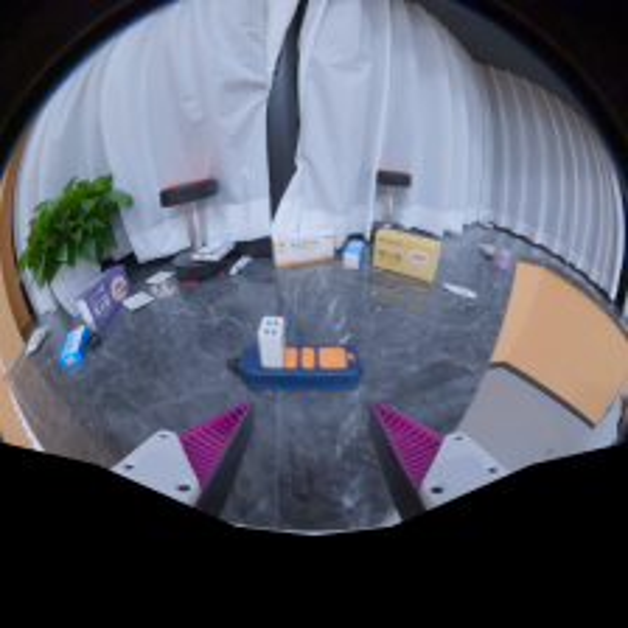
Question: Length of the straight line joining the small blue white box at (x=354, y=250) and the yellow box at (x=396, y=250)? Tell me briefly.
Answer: Close to 11.6 cm.

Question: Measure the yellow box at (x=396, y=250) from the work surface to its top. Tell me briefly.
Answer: It's 9.9 cm tall.

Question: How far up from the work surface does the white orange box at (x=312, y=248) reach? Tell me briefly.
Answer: It stands 7.0 cm high.

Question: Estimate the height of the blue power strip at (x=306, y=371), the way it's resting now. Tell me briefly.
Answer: Its top is 3.4 cm up.

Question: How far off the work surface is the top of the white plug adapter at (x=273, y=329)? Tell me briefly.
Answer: It reaches 8.4 cm.

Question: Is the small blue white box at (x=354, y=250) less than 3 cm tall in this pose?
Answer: no

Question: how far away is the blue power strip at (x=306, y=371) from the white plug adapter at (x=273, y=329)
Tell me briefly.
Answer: I'd say 7.1 cm.

